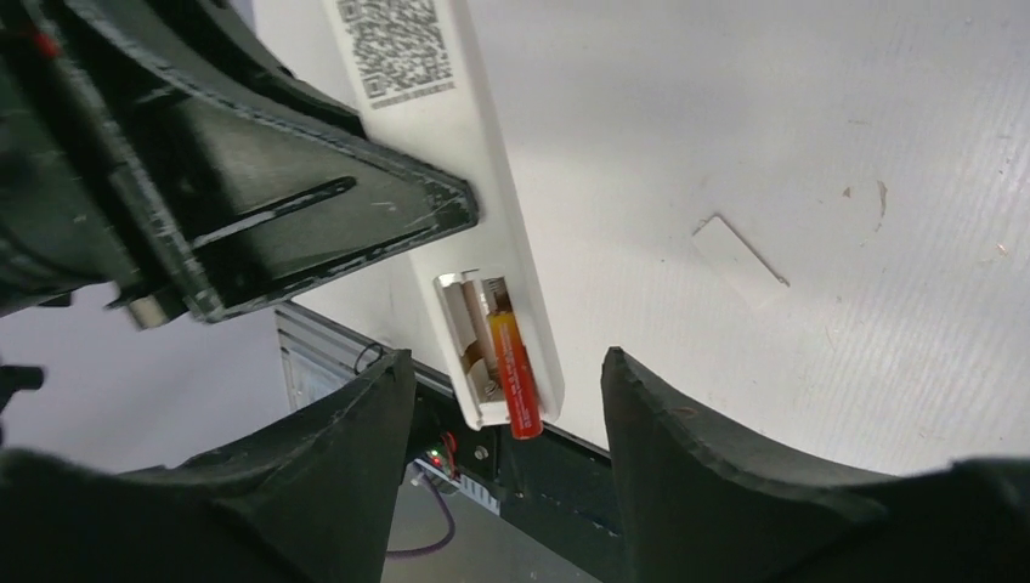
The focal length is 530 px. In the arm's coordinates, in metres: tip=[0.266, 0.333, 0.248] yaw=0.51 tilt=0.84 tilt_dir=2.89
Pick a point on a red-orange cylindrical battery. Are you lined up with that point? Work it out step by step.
Red-orange cylindrical battery: pixel (513, 358)
Where the gripper would land if it went straight down: (752, 227)
Error right in the picture: about -0.011 m
Error up in the picture: about -0.010 m
Picture right, in the arm's axes = (cos(yaw), sin(yaw)) = (cos(0.51), sin(0.51)) = (0.873, 0.488)
Picture up, in the arm's axes = (-sin(yaw), cos(yaw)) = (-0.488, 0.873)
Move = error right * picture right + error up * picture up = -0.011 * (0.873, 0.488) + (-0.010) * (-0.488, 0.873) = (-0.005, -0.014) m
New position = tip + move = (0.266, 0.333) + (-0.005, -0.014) = (0.261, 0.319) m
Distance to move = sqrt((-0.005)^2 + (-0.014)^2) = 0.015 m
Lined up (within 0.02 m)? 0.015 < 0.02, so yes
